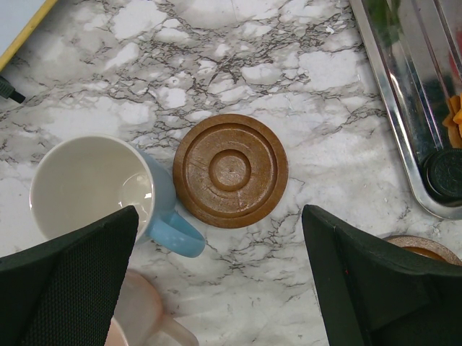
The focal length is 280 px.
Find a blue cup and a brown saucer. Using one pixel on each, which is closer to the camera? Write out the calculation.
Blue cup: pixel (92, 176), depth: about 23.0 cm
Brown saucer: pixel (232, 171), depth: about 27.2 cm
Comparison: 23.0 < 27.2
Answer: blue cup
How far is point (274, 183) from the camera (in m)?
0.268
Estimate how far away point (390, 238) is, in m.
0.260
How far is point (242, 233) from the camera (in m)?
0.273
